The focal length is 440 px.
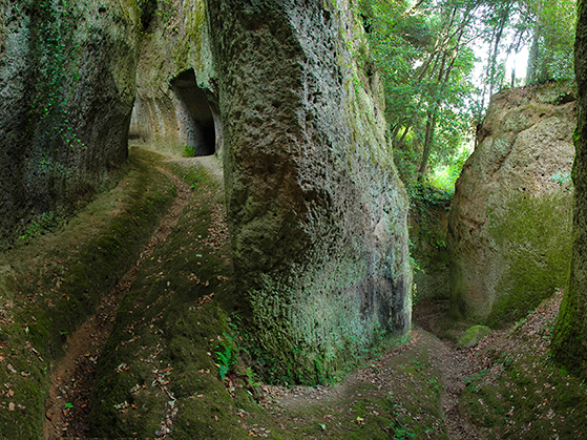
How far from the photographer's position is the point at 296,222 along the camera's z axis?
6.86 meters

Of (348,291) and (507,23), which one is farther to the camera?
(507,23)

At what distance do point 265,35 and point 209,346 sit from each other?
4.65 m

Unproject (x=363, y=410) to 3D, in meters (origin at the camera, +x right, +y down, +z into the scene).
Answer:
(1.09, 2.95, 6.84)

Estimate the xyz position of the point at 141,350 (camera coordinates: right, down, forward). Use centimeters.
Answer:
(-224, 191, 639)

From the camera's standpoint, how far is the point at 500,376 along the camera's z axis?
27.5 feet

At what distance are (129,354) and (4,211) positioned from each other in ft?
11.9

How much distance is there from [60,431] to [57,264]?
344 cm

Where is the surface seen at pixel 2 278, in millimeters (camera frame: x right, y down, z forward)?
(-4639, 936, 6901)

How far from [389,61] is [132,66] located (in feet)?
31.5

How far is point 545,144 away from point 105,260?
1271cm

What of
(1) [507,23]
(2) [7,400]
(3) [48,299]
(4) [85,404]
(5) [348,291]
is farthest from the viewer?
(1) [507,23]

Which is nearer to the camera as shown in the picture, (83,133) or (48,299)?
(48,299)

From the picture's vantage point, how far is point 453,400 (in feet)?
28.6

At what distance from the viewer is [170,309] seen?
23.8 feet

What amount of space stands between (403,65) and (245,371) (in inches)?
546

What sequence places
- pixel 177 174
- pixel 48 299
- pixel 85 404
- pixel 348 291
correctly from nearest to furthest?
pixel 85 404, pixel 48 299, pixel 348 291, pixel 177 174

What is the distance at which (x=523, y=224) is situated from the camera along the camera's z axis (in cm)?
1319

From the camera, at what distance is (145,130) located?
1741cm

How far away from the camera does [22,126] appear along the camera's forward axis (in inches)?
303

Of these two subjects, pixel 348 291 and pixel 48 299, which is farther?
pixel 348 291

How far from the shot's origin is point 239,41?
6629 mm

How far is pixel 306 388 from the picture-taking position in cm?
723
